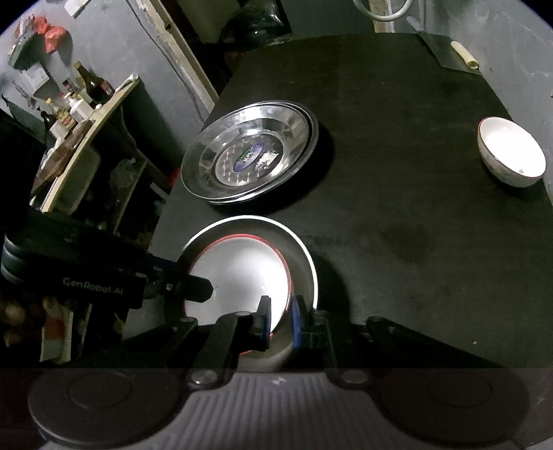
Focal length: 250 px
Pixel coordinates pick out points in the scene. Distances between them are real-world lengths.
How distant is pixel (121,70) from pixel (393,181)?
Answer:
They're about 1129 millimeters apart.
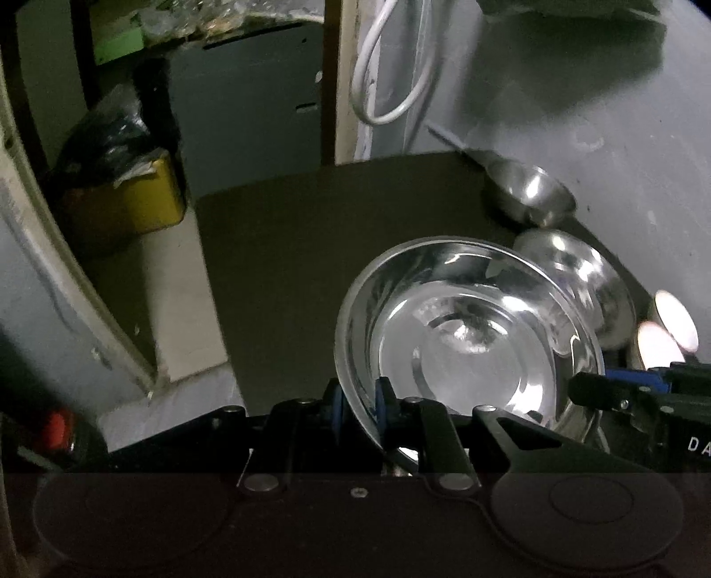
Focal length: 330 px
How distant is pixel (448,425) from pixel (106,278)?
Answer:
They're about 1593 millimeters apart.
